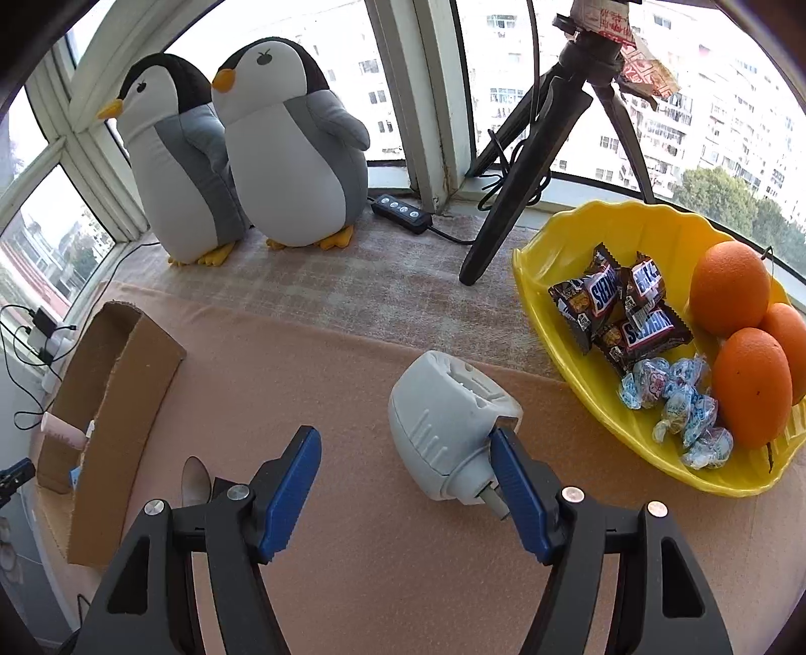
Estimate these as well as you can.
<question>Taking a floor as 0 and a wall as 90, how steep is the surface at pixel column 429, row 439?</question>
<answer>Around 27 deg</answer>
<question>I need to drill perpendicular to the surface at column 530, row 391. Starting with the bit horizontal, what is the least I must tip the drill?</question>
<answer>Around 90 deg</answer>
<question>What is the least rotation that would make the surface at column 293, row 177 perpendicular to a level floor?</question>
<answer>Around 6 deg</answer>
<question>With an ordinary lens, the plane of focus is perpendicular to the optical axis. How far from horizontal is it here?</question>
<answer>Around 37 deg</answer>
